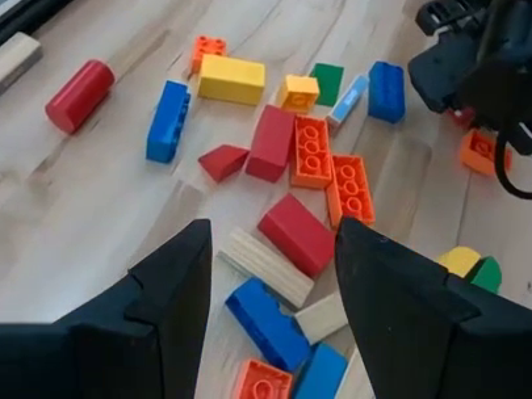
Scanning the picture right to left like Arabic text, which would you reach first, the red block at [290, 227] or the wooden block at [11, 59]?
the red block

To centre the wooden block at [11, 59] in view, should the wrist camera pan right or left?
left

